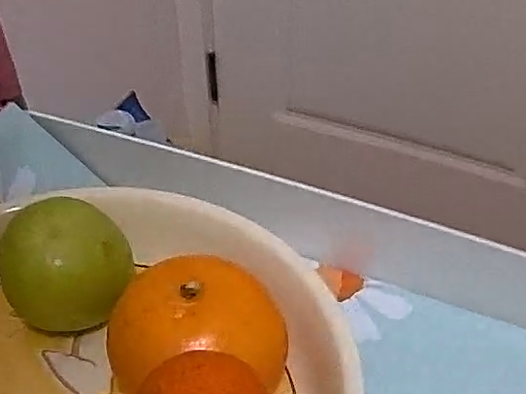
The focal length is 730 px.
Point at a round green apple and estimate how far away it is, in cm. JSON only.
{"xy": [67, 263], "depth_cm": 26.4}
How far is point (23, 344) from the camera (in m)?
0.29
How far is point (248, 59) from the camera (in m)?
1.36
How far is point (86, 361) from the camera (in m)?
0.28
